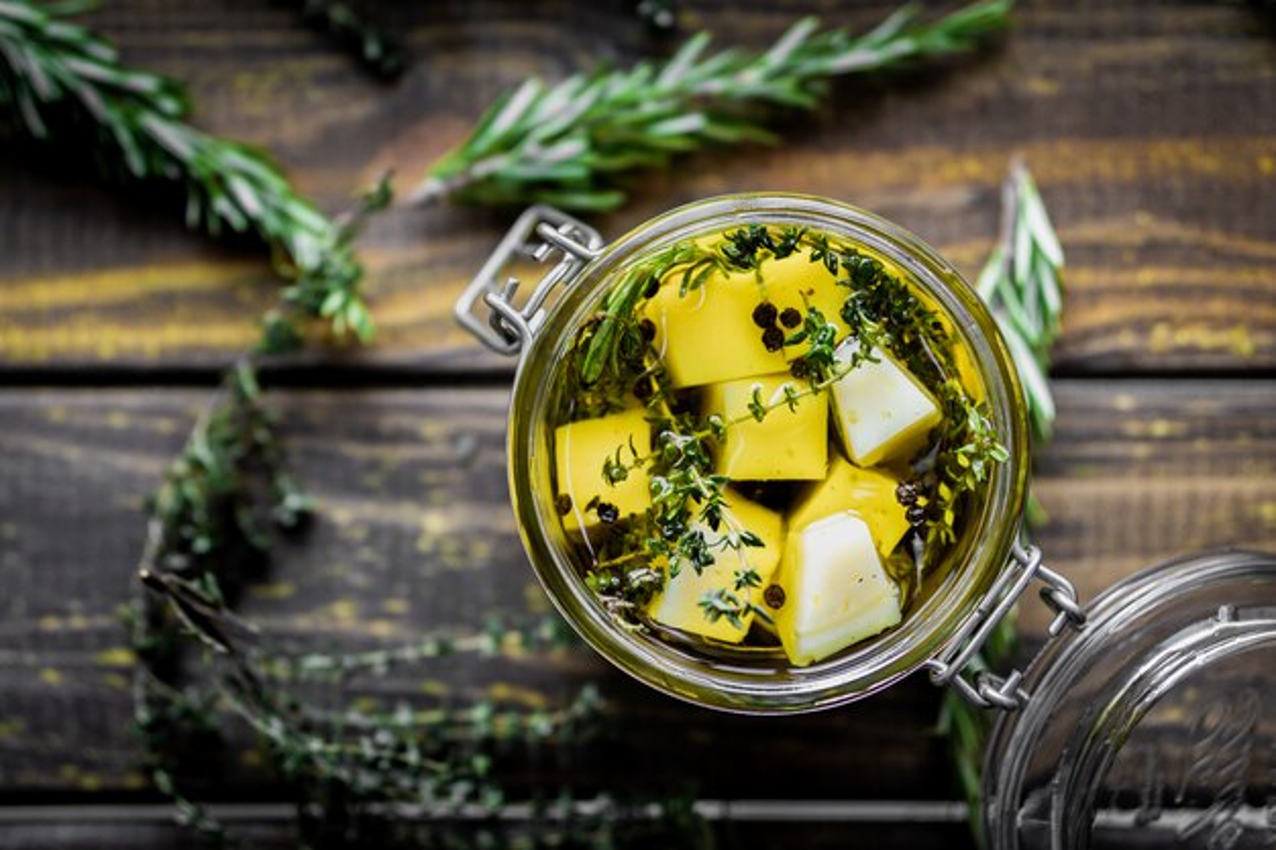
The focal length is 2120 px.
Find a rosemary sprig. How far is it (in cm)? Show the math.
Location: (1028, 345)
Opposite edges: (979, 840), (1028, 174)
Size in pixels = sqrt((1028 - 979)^2 + (840 - 174)^2) = 668 px
Real size: about 15.3 cm
Distance = focal length * real size / size in pixels = 2120 * 15.3 / 668 = 48.6 cm
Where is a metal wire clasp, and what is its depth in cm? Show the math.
Location: (989, 620)
Opposite edges: (959, 692), (1050, 569)
Size in pixels = sqrt((1050 - 959)^2 + (692 - 569)^2) = 153 px
Real size: about 3.0 cm
Distance = focal length * real size / size in pixels = 2120 * 3.0 / 153 = 41.6 cm
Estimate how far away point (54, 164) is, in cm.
50.7
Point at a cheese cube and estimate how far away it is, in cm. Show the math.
Location: (728, 321)
Opposite edges: (657, 349), (832, 282)
Size in pixels = sqrt((832 - 657)^2 + (349 - 282)^2) = 187 px
Real size: about 3.6 cm
Distance = focal length * real size / size in pixels = 2120 * 3.6 / 187 = 40.8 cm
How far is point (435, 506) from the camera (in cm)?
50.0
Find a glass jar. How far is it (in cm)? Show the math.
Location: (757, 671)
Opposite edges: (488, 261), (1020, 689)
Size in pixels = sqrt((1020 - 488)^2 + (689 - 261)^2) = 683 px
Real size: about 13.3 cm
Distance = focal length * real size / size in pixels = 2120 * 13.3 / 683 = 41.3 cm
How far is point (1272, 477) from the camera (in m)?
0.49
